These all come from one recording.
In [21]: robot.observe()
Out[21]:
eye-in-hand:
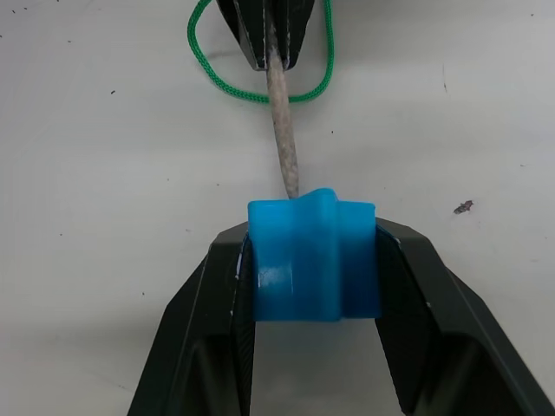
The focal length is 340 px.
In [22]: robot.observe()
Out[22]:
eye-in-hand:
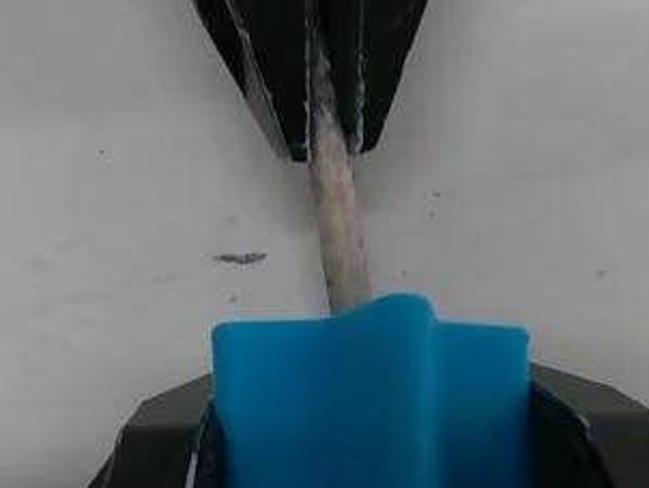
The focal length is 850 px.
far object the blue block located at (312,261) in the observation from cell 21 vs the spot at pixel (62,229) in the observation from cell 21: The spot at pixel (62,229) in the observation from cell 21.
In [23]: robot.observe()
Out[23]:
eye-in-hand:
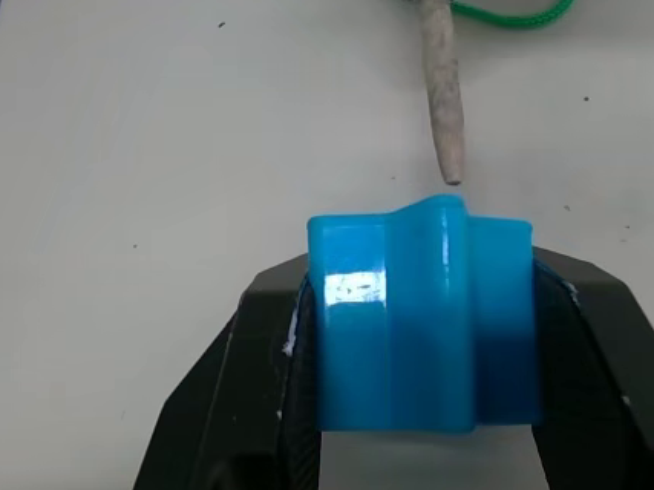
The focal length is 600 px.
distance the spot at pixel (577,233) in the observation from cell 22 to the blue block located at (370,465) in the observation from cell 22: 2 in.
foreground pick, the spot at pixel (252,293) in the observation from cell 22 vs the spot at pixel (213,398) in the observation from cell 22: The spot at pixel (213,398) in the observation from cell 22.
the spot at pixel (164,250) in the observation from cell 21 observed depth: 4 in.
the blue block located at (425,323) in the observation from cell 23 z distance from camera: 3 in.
